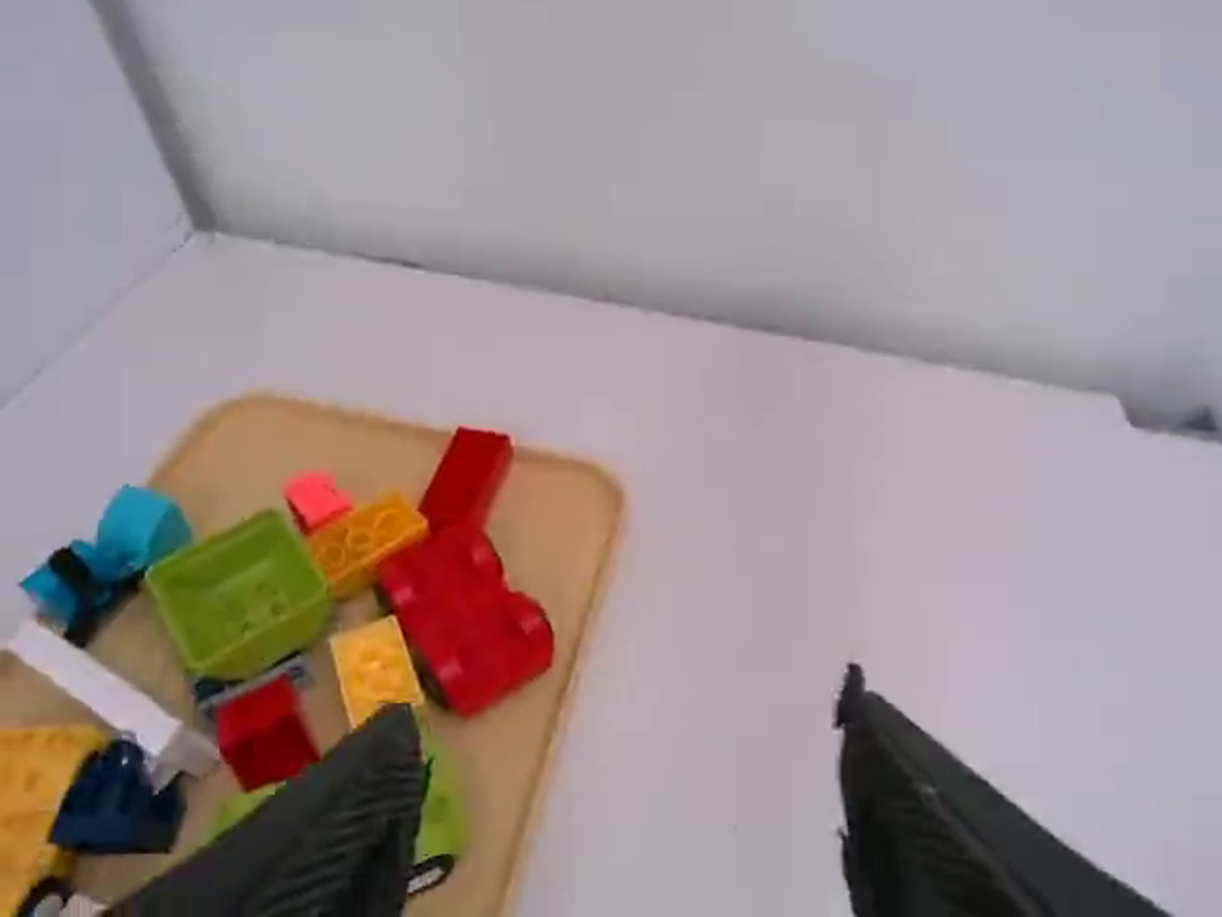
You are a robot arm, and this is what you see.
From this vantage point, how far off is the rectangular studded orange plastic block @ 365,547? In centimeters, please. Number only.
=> 38.3
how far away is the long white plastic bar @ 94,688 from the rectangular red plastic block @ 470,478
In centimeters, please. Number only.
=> 19.4
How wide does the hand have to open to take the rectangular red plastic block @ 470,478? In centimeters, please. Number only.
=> 3.6
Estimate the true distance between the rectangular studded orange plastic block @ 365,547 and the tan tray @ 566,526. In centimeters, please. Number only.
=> 10.8
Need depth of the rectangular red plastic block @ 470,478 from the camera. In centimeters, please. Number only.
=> 41.7
